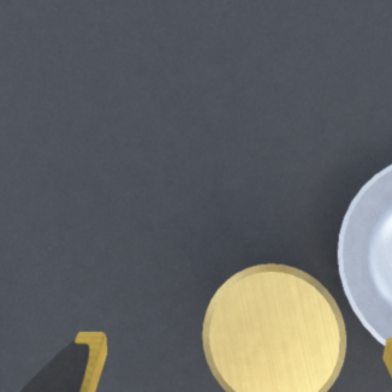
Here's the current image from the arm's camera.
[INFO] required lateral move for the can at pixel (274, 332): Right.
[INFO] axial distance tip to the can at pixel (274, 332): 9.2 centimetres.
